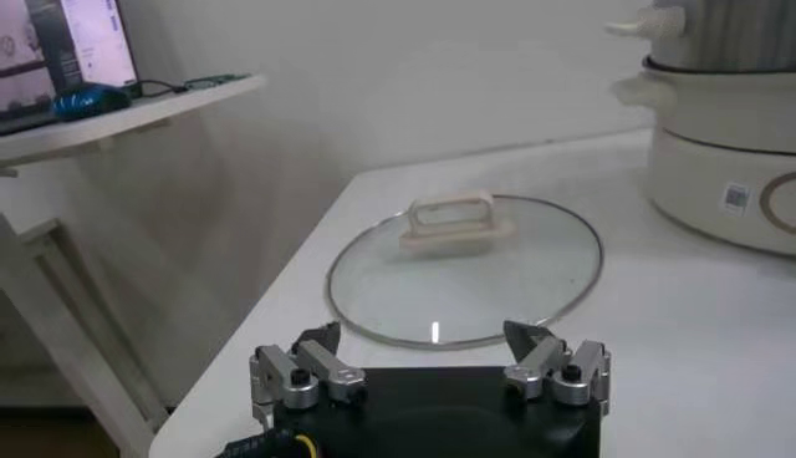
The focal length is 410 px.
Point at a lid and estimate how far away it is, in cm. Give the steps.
Pixel: (467, 268)
Endpoints: (328, 290), (602, 251)
Size in pixels = sqrt((602 - 328)^2 + (290 - 251)^2) = 277 px
Actual size ≈ 27.3 cm
Distance = focal length * actual size / size in pixels = 410 * 27.3 / 277 = 40.4 cm
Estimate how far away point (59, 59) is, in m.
0.73
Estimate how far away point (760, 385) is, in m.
0.24
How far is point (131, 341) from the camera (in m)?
1.14
